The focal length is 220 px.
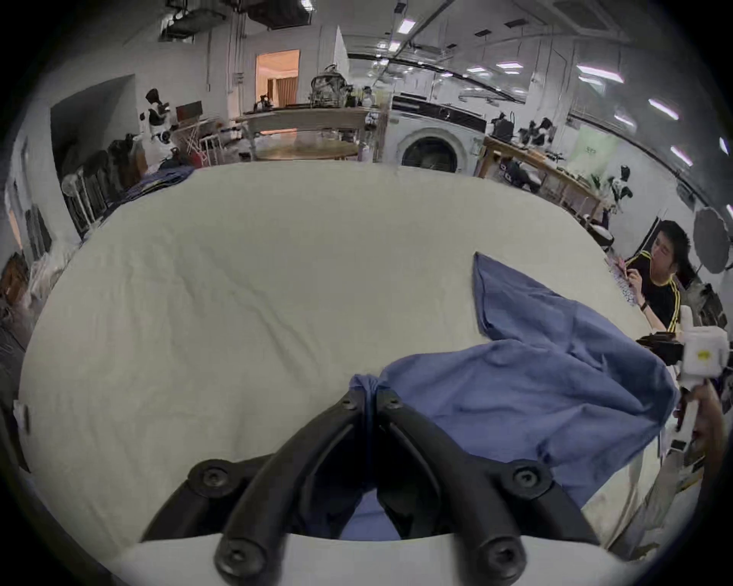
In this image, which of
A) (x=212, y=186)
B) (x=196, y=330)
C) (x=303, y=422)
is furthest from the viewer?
(x=212, y=186)

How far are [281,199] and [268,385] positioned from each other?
38.4 cm

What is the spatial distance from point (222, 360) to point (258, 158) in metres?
1.570

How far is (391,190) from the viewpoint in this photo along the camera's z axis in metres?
0.499

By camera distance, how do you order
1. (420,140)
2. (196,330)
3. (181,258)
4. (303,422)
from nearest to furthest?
1. (303,422)
2. (196,330)
3. (181,258)
4. (420,140)

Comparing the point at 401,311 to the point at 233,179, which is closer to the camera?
the point at 401,311

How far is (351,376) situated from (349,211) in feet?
1.028

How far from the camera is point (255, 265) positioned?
0.910 feet

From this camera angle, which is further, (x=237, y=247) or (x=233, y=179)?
(x=233, y=179)

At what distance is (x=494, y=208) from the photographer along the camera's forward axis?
21.01 inches

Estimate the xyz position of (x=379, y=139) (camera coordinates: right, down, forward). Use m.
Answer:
(0.077, -0.920, 1.091)

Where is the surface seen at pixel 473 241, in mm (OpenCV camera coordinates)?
(209, -101, 384)

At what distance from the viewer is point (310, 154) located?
1193mm

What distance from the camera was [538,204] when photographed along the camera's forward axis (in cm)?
69.3

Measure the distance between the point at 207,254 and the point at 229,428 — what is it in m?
0.261

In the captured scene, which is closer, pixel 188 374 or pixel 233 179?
pixel 188 374

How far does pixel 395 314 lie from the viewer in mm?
252

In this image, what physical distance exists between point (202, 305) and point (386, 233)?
11.81 inches

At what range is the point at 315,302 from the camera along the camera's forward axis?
0.250 m

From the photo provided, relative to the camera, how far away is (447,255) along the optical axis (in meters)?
0.342

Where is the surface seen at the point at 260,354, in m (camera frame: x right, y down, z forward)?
(-0.108, 0.062, 0.198)

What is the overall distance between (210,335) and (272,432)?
12.6 centimetres

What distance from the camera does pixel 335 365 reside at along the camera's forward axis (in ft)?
0.668
